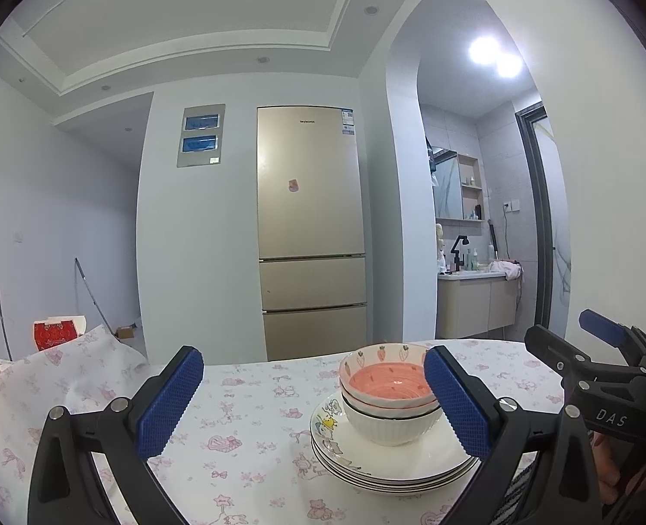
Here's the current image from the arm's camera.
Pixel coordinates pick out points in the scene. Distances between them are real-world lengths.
The vector from pixel (321, 195) to pixel (254, 432) has a length of 1.14 m.
Checking pixel (431, 328) against pixel (321, 195), the one with less depth is pixel (321, 195).
From the lens, pixel (96, 243) is about 2.27 m away.
From the viewpoint of this photo, pixel (219, 234) is 1.67 m away.
In camera coordinates, pixel (254, 432) has a depth of 0.30 m.
Pixel (183, 262) sits 1.62 m from the camera.
